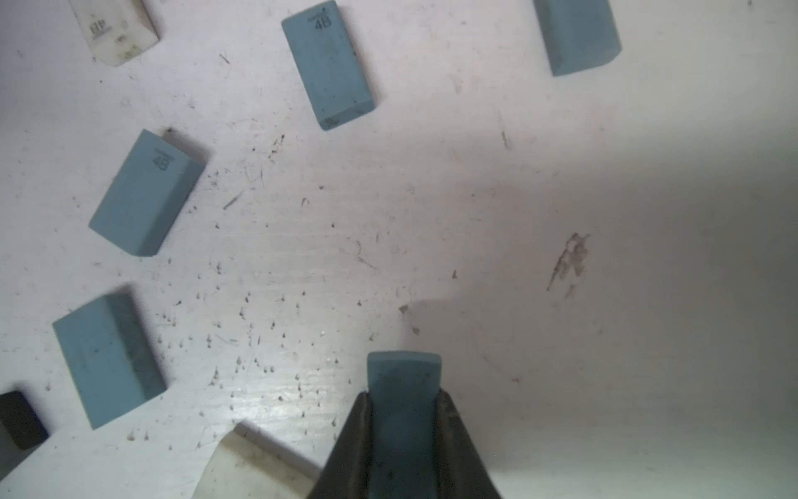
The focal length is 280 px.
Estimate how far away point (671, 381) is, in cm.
11.4
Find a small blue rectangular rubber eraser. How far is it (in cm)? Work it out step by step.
Position in the image: (117, 378)
Opposite edges: (88, 303), (130, 410)
Apparent size = √((130 − 88)² + (410 − 303)²) = 115 px
Actual size ≈ 4.3 cm
Depth = focal length × actual size ÷ apparent size = 280 × 4.3 ÷ 115 = 10.5 cm
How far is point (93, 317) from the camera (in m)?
0.112
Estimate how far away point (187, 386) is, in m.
0.119
